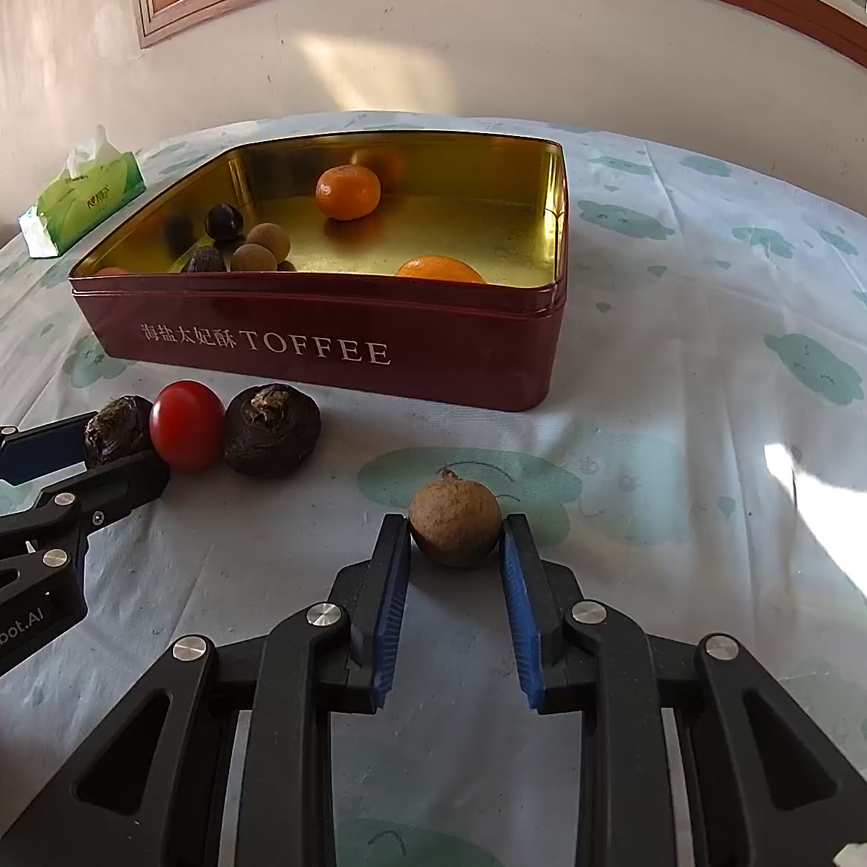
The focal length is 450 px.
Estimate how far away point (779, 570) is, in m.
0.113
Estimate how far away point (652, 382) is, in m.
0.167
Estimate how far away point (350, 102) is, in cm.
57.1
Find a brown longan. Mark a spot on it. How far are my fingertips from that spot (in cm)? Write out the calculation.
Where the fingertips would meet: at (456, 538), depth: about 12.9 cm
Brown longan: at (454, 520), depth: about 11.1 cm
Forward = object depth - fingertip depth = 11.1 - 12.9 = -1.8 cm
Right of the fingertips: about 0.0 cm
Down from the fingertips: about -1.0 cm
Total distance = sqrt(forward^2 + right^2 + down^2) = sqrt((-1.8)^2 + 0.0^2 + (-1.0)^2) = 2.1 cm
